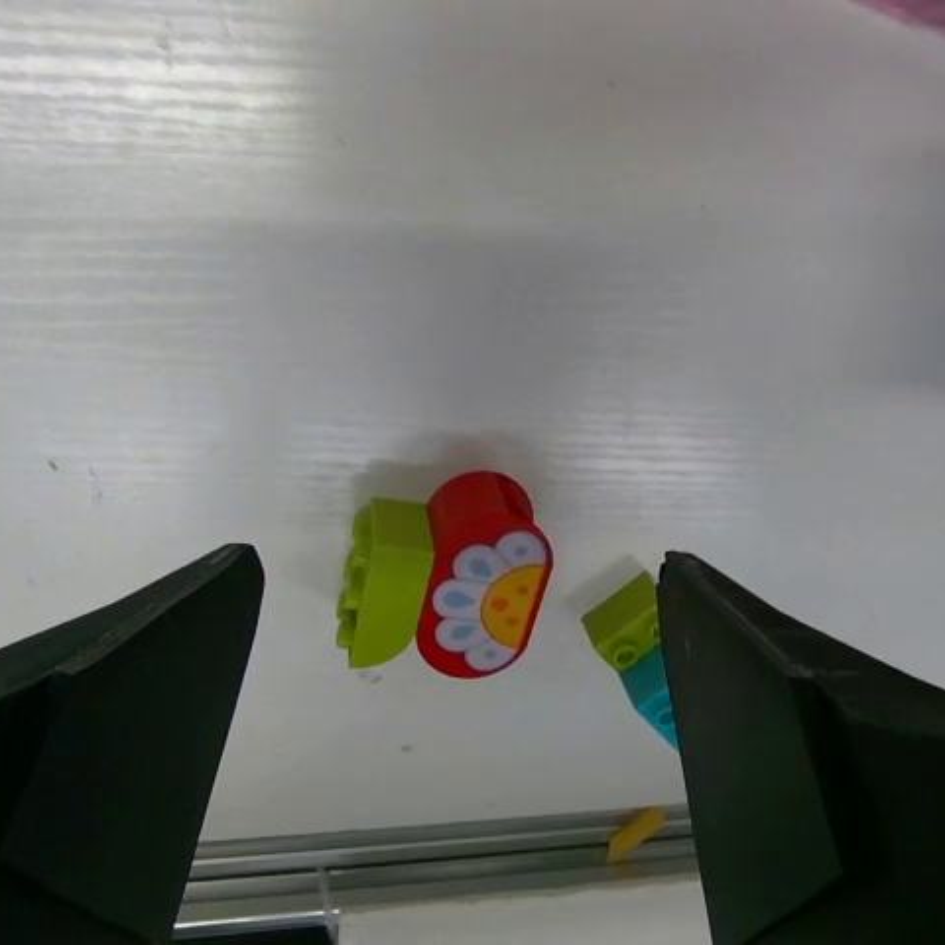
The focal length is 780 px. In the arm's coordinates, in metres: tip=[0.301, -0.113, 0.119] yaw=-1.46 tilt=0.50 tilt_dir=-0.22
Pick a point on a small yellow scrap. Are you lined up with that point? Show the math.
Small yellow scrap: pixel (644, 825)
Going straight down, the gripper lands at: (405, 398)
Offset right in the picture ~ 0.105 m
Offset up in the picture ~ -0.216 m
Picture right, in the arm's axes = (cos(yaw), sin(yaw)) = (cos(-1.46), sin(-1.46)) = (0.111, -0.994)
Picture up, in the arm's axes = (-sin(yaw), cos(yaw)) = (0.994, 0.111)
Move = offset right * picture right + offset up * picture up = 0.105 * (0.111, -0.994) + (-0.216) * (0.994, 0.111) = (-0.203, -0.128) m
New position = tip + move = (0.301, -0.113) + (-0.203, -0.128) = (0.098, -0.241) m
Distance to move = sqrt((-0.203)**2 + (-0.128)**2) = 0.240 m
Lined up (within 0.02 m)? 0.240 >= 0.02, so no
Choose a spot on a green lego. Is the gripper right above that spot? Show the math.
Green lego: pixel (390, 556)
Going straight down, the gripper lands at: (405, 398)
Offset right in the picture ~ -0.008 m
Offset up in the picture ~ -0.040 m
Picture right, in the arm's axes = (cos(yaw), sin(yaw)) = (cos(-1.46), sin(-1.46)) = (0.111, -0.994)
Picture up, in the arm's axes = (-sin(yaw), cos(yaw)) = (0.994, 0.111)
Move = offset right * picture right + offset up * picture up = -0.008 * (0.111, -0.994) + (-0.040) * (0.994, 0.111) = (-0.041, 0.004) m
New position = tip + move = (0.301, -0.113) + (-0.041, 0.004) = (0.260, -0.109) m
Distance to move = sqrt((-0.041)**2 + 0.004**2) = 0.041 m
Lined up (within 0.02 m)? 0.041 >= 0.02, so no
